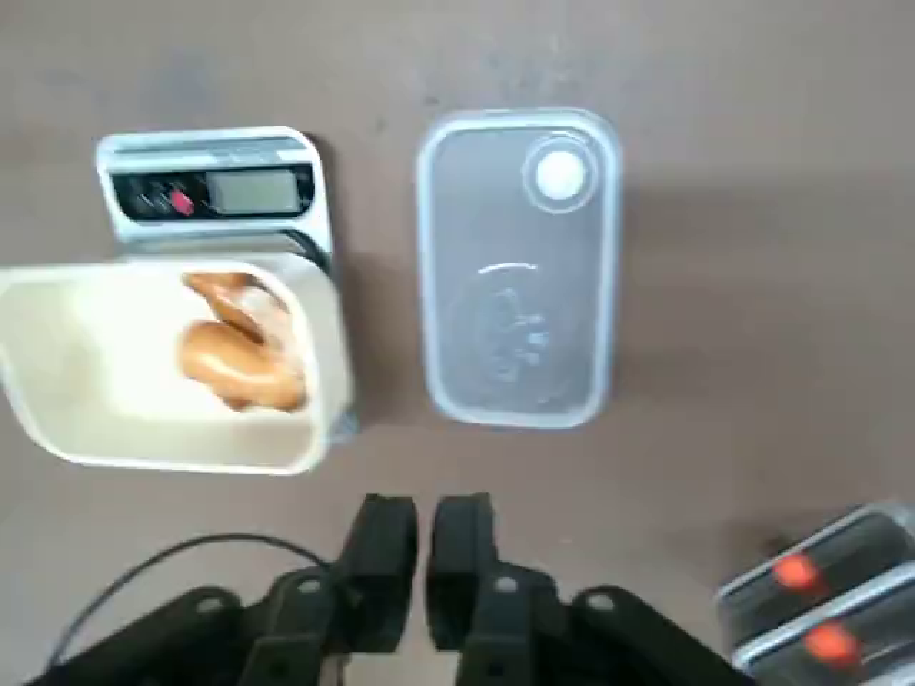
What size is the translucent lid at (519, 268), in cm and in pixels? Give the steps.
Physical size ≈ 19.2 cm
Edge pixels: (519, 110), (519, 425)
Size in the image = 425 - 110 = 315 px
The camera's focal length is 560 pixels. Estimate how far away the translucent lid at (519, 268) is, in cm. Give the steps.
Depth = focal length × physical size / size in the image = 560 × 19.2 / 315 = 34.1 cm
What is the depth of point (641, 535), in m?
0.38
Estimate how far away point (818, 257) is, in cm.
29.6
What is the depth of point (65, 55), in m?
0.34
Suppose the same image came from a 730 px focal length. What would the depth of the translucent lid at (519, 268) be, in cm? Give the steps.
Depth = focal length × physical size / size in the image = 730 × 19.2 / 315 = 44.5 cm
